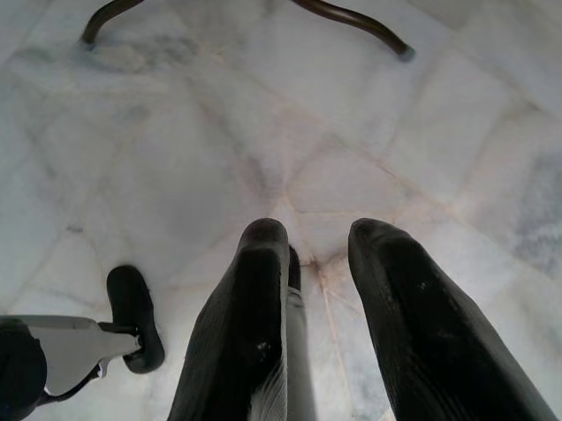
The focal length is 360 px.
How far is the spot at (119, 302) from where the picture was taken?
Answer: 62.8 cm
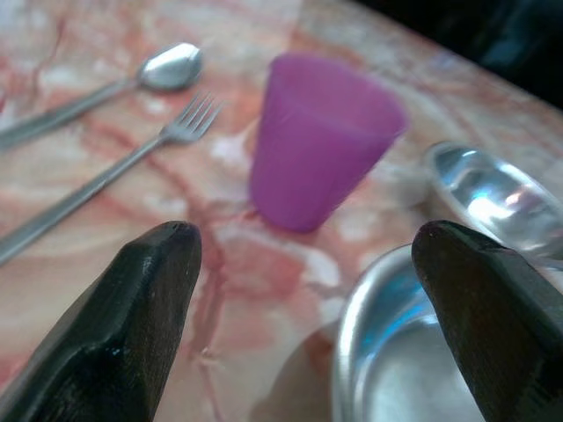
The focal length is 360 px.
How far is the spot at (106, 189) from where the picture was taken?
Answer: 18.6 cm
